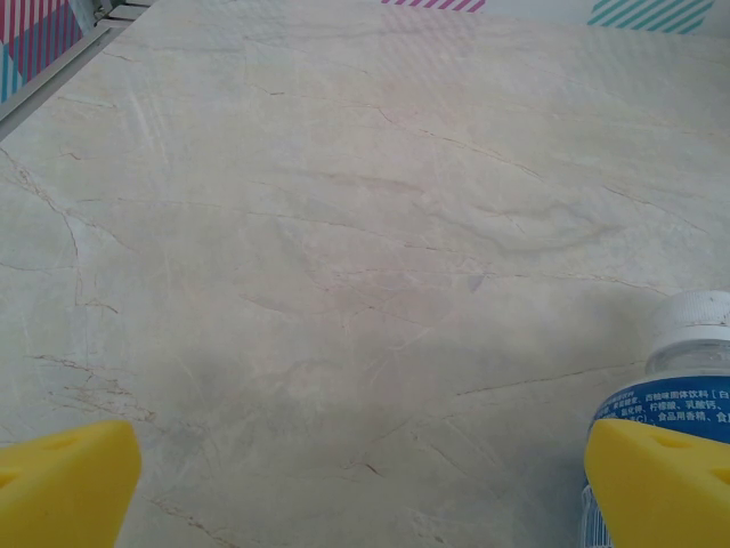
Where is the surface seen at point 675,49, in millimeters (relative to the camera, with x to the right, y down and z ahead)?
(242, -172, 338)

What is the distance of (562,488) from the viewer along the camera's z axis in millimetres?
141

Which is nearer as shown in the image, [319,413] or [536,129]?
[319,413]

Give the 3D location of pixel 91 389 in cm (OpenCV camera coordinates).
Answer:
(-9.4, 4.0, 15.6)

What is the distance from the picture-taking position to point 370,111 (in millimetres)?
270

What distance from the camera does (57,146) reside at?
0.240 m

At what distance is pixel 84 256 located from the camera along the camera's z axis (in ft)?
0.634

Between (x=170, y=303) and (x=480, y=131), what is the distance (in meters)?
0.193

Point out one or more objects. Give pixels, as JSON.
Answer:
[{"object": "blue-labelled bottle", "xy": [684, 364]}]

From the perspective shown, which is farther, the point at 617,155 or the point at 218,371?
the point at 617,155

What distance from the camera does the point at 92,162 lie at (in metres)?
0.232

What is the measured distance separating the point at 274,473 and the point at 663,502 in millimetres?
106

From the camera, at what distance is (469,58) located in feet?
1.038

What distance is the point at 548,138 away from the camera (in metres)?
0.259

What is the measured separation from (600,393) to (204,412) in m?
0.141

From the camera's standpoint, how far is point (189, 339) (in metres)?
0.170

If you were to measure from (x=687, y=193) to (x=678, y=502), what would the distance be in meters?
0.221

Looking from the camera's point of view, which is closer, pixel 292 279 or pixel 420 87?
pixel 292 279
